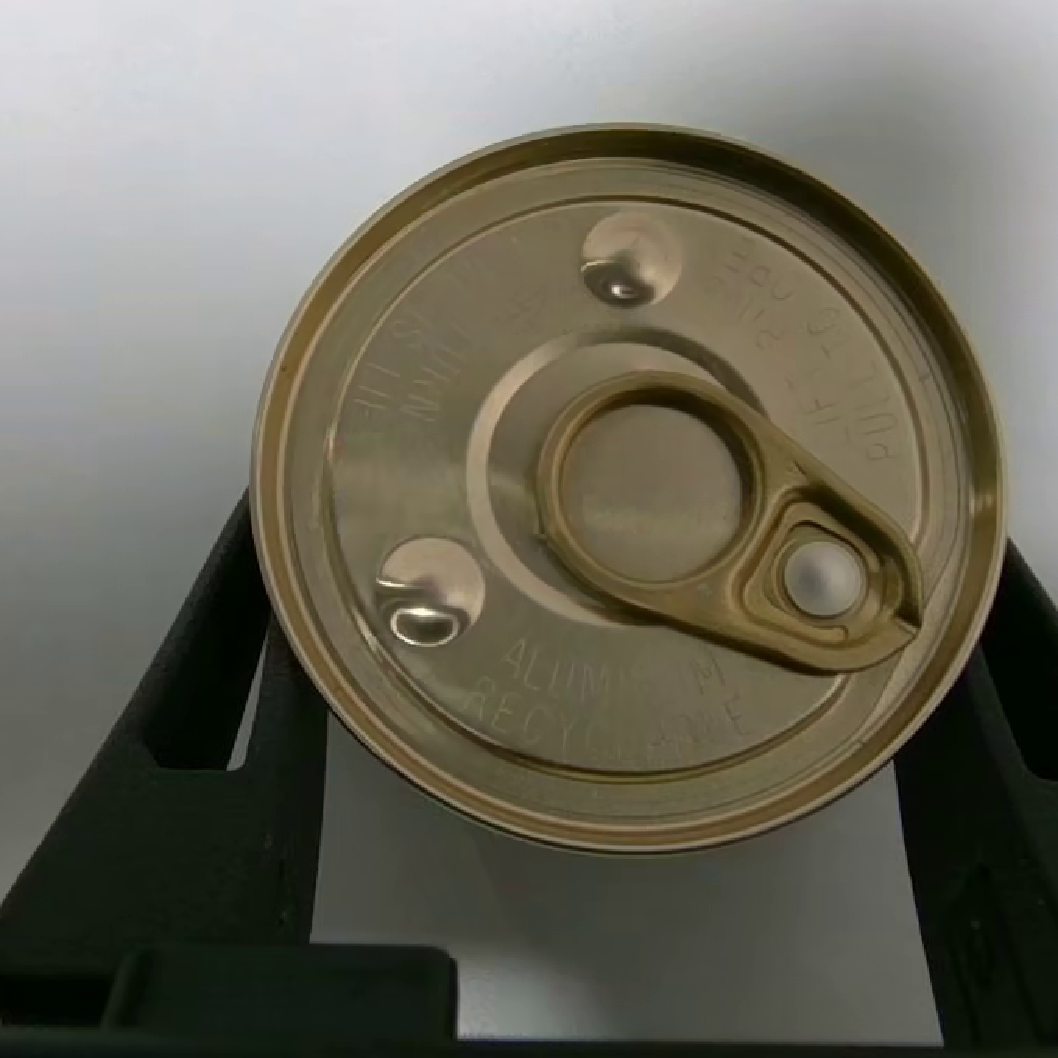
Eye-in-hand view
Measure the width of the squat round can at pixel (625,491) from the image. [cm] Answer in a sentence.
From the image, the width of the squat round can at pixel (625,491) is estimated at 7 centimetres.

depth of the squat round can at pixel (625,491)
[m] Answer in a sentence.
The camera is separated from the squat round can at pixel (625,491) by 0.09 metres.

